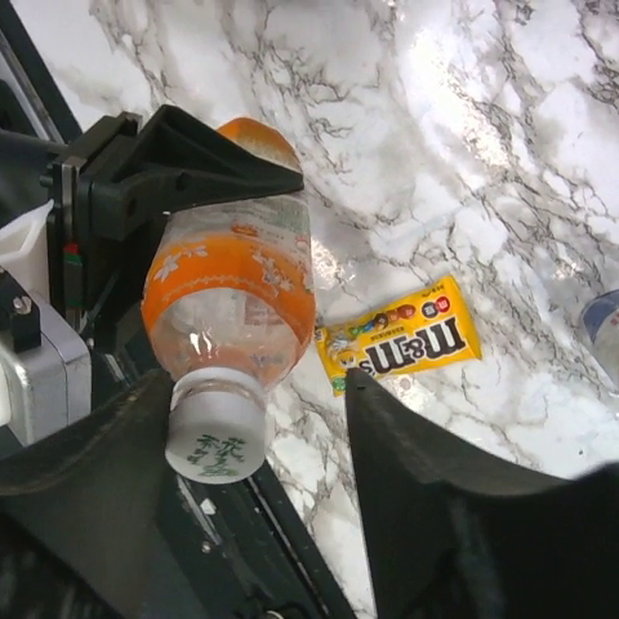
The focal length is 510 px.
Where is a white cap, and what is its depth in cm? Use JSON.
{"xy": [216, 445], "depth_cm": 14.5}
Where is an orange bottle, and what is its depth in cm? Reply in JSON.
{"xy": [227, 299], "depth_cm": 17.3}
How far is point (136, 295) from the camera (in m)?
0.228
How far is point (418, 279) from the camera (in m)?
0.394
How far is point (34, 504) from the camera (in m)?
0.066
